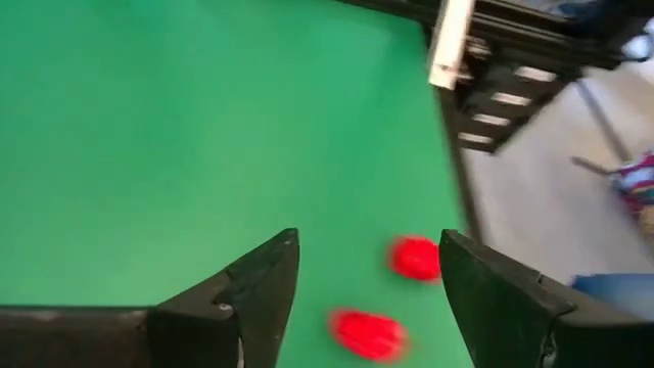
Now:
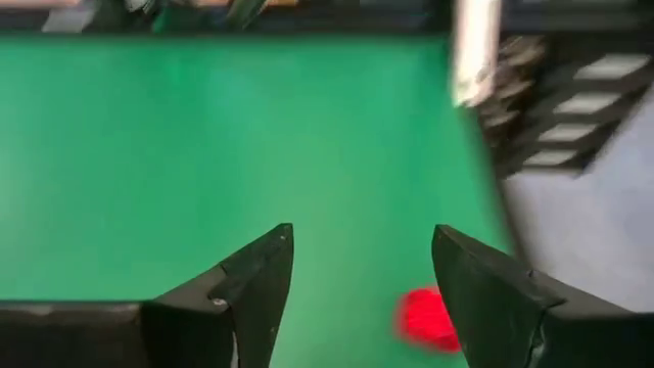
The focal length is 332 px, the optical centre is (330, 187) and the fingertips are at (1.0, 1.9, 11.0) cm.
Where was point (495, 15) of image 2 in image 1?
[468, 20]
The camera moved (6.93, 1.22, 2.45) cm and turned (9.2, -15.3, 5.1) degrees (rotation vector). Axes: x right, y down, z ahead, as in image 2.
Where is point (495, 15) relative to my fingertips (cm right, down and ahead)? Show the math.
Match in image 1: (468, 20)
Lens distortion: small
Without the rotation = (468, 20) rotated by (-9.2, 15.3, -5.1) degrees = (557, 47)
Shift in x = 557 - 495 = 62 px
Pixels from centre = 557 - 330 = 227 px
Depth = (focal length * move right - pixels from centre * move ahead) / shift = (332 * 6.93 - 227 * 2.45) / 62 = (2300.76 - 556.15) / 62 = 1744.61 / 62 = 28.1 cm
Right of the camera: about 14.2 cm
Down from the camera: about -14.7 cm
Offset = (right, down, depth) - fingertips = (14.2, -14.7, 28.1) - (1.0, 1.9, 11.0) = (13.2, -16.6, 17.1) cm
Between the fingers? no
